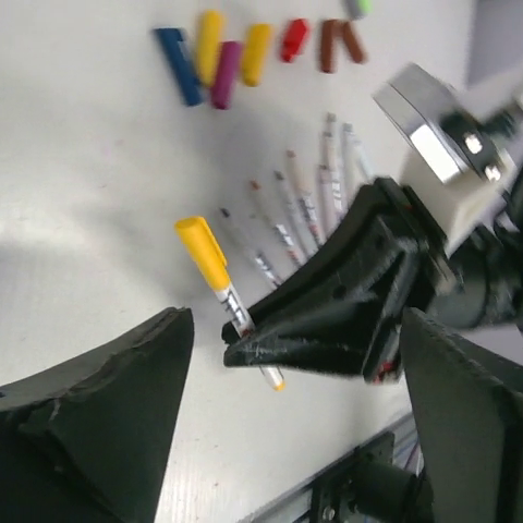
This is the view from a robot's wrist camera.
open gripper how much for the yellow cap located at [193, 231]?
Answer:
1.3 cm
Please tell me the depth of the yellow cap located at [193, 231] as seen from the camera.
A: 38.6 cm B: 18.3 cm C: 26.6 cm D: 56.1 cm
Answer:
B: 18.3 cm
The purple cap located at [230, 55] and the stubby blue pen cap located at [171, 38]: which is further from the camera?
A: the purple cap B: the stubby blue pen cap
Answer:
A: the purple cap
